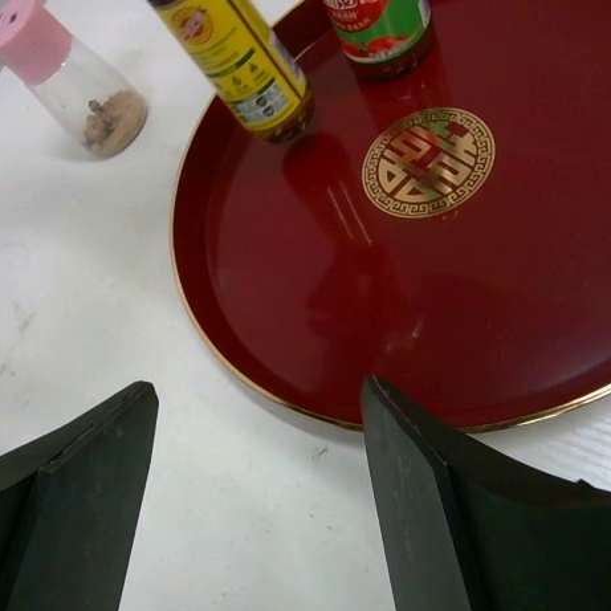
Question: What is the projected distance from the fingertips to the red-lidded jar along the approach direction in cm? Digits only.
Answer: 22.0

Question: How far is the gold emblem located at (430, 162) in front of your fingers, counting only the gripper's forward direction in cm? Digits only.
Answer: 16.3

Question: Quick check: fingertips to the tall bottle located at (256, 78), along the approach axis, how far in cm? Digits only.
Answer: 18.6

Question: right shift needed to reach the red tray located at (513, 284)?
Answer: yes

Question: Determine if the end effector, advanced 4cm along its pointing direction, would still be short of the red tray.
Answer: yes

Question: Need the left-right offset of the gold emblem located at (430, 162) wrt the fingertips. In cm, please. Digits only. Use signs: + is right.
Answer: +8.9

